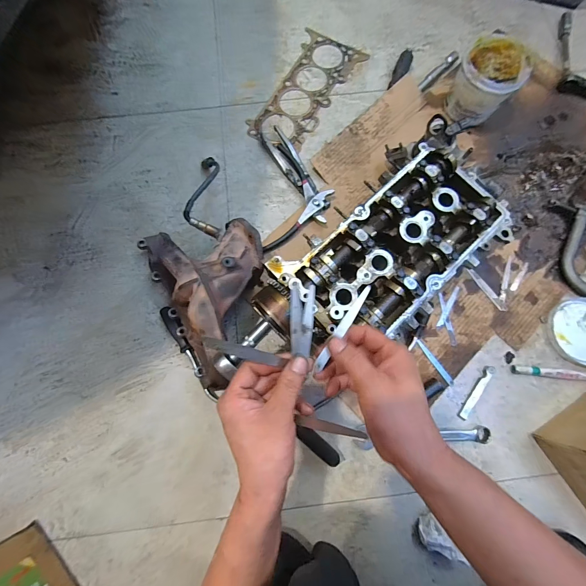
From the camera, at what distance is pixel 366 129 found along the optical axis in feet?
2.039

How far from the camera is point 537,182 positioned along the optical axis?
0.611 metres

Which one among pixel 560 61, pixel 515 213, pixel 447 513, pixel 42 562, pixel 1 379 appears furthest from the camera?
pixel 560 61

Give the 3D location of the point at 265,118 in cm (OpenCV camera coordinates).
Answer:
(-6.2, -39.0, 65.4)

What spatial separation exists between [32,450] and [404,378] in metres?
0.618

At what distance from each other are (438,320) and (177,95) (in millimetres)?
747

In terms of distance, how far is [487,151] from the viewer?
616 millimetres

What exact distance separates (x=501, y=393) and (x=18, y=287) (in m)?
0.920

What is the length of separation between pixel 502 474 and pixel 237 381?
0.503 metres

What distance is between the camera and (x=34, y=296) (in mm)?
565

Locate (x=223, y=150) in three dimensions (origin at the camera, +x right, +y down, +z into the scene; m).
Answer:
(-0.152, -0.310, 0.637)

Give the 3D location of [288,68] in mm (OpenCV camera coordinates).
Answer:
(-11, -526, 684)

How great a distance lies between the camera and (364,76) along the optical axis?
676mm

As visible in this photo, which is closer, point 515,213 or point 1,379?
point 1,379

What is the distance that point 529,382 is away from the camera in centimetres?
52.4

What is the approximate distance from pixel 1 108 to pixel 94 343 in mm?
585

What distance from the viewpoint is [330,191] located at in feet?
1.909

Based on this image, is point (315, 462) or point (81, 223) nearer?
point (315, 462)

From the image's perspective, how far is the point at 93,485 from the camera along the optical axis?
1.589 ft

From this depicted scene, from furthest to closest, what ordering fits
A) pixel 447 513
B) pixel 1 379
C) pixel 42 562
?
pixel 1 379 → pixel 42 562 → pixel 447 513

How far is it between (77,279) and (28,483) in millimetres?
352

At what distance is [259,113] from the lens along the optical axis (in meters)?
0.657

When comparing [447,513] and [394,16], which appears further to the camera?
[394,16]
